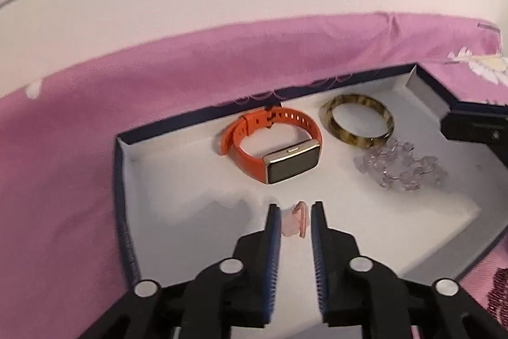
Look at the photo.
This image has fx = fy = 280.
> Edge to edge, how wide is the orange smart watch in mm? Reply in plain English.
The width of the orange smart watch is 69 millimetres.
